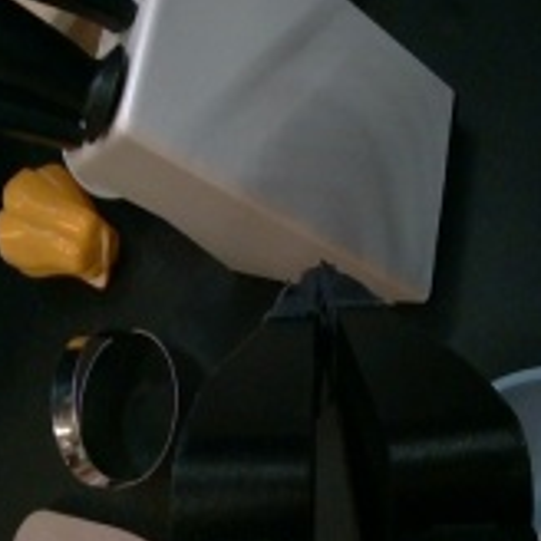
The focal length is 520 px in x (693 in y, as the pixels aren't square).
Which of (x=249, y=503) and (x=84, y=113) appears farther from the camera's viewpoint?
(x=84, y=113)

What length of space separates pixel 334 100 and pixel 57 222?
167 mm

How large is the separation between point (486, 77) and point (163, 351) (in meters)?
0.18

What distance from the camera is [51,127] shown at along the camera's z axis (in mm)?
168

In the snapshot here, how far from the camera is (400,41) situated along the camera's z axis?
0.26 m

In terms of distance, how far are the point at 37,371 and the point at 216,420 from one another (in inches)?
10.40

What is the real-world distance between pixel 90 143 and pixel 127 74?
0.02m

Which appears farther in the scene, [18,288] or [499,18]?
[18,288]

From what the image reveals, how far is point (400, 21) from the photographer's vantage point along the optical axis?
25.8 centimetres

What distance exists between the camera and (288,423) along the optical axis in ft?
0.26

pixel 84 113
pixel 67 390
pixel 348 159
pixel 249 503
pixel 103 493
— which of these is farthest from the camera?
pixel 103 493

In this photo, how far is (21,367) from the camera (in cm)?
31.7

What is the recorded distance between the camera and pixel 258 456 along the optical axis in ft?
0.24

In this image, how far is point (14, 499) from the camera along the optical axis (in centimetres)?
29.9

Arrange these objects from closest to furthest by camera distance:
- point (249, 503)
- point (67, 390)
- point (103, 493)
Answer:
point (249, 503) → point (67, 390) → point (103, 493)

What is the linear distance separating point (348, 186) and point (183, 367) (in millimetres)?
115

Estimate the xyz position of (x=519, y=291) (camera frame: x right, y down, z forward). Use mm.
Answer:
(103, 7, 210)

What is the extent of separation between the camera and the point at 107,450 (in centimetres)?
24.5

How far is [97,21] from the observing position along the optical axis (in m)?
0.16

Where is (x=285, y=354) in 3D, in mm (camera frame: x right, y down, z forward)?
(3, 12, 98)

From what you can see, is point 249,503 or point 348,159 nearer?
point 249,503

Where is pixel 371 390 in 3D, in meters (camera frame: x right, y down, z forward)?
(0.017, 0.015, 0.086)

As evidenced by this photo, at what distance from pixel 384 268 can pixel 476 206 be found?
62 mm
